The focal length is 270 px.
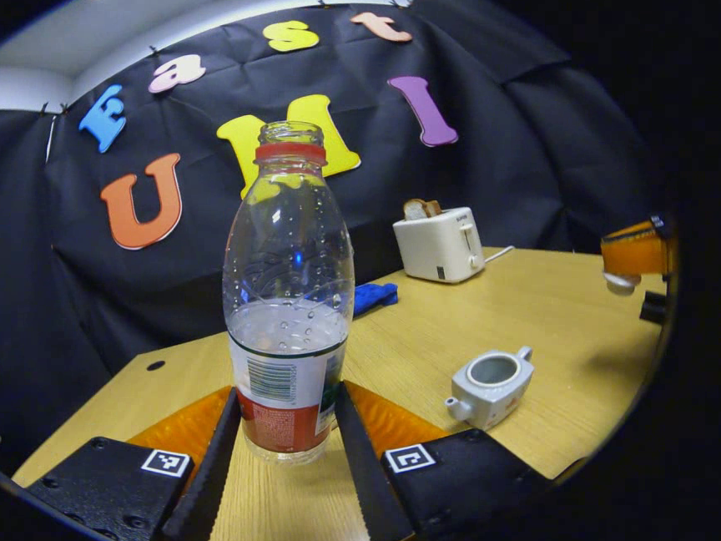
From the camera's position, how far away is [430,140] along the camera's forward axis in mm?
665

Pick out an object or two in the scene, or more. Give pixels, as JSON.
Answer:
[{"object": "table", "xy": [559, 322]}, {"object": "water bottle", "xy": [288, 305]}]

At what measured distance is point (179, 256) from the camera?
54.6cm

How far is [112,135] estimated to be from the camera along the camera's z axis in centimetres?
48.0

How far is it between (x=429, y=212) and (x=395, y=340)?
335mm

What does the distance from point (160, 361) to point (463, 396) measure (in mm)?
605

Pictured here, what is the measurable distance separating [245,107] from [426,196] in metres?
0.578

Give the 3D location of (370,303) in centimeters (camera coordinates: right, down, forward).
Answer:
(2.1, 7.1, 51.1)

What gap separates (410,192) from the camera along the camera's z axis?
0.683 m

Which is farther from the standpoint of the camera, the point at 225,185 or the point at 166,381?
the point at 225,185

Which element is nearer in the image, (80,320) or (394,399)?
(394,399)

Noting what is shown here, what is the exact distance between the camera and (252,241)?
8.5cm

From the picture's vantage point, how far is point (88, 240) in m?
0.453

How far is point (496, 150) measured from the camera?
28.13 inches

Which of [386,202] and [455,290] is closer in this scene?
[455,290]

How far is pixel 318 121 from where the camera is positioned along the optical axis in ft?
2.003

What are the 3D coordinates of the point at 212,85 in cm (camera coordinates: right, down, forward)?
(-39.8, -67.1, 54.0)

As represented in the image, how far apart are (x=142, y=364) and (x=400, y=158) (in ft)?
2.911
